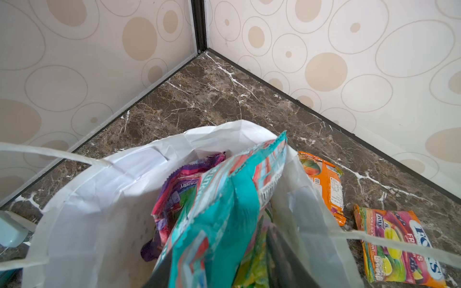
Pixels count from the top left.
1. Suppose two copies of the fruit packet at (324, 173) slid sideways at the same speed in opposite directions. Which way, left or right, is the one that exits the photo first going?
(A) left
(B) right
(B) right
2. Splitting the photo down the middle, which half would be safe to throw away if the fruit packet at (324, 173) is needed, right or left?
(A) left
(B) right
(A) left
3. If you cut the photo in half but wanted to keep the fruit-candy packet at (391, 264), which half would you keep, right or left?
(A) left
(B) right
(B) right
